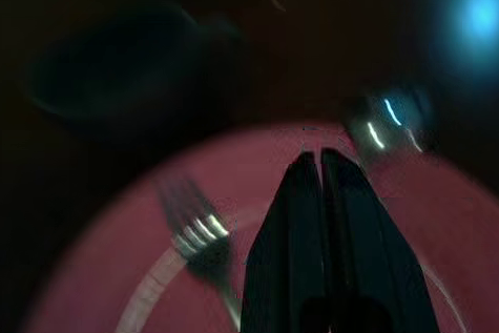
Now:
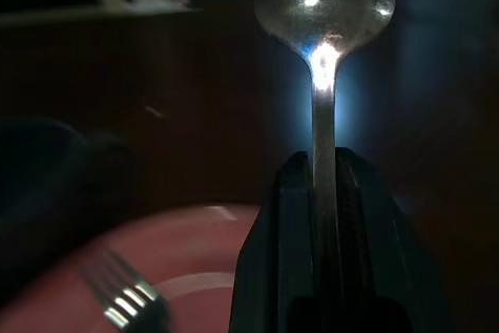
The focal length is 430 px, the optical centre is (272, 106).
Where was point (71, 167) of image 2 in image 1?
[183, 55]
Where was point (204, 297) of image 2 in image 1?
hidden
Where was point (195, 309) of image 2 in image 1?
hidden
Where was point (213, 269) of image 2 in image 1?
hidden
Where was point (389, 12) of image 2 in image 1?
moved
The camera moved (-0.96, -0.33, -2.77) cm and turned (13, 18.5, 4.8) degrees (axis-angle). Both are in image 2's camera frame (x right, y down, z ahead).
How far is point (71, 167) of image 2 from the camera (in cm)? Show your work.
In image 1: (183, 55)
Lens distortion: small
Corrected for the turn = (183, 55) rotated by (-13, -18.5, -4.8) degrees = (21, 169)
Disparity in x = 21 - 71 = -50 px
Pixels from centre = 21 - 272 = -251 px
Depth = (focal length * move right - pixels from centre * move ahead) / disparity = (430 * (-0.96) - (-251) * (-2.77)) / (-50) = (-412.8 - 695.27) / (-50) = -1108.07 / (-50) = 22.2 cm
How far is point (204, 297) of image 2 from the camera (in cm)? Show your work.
In image 1: hidden, so can't triangulate
Estimated depth ~ 21.4 cm
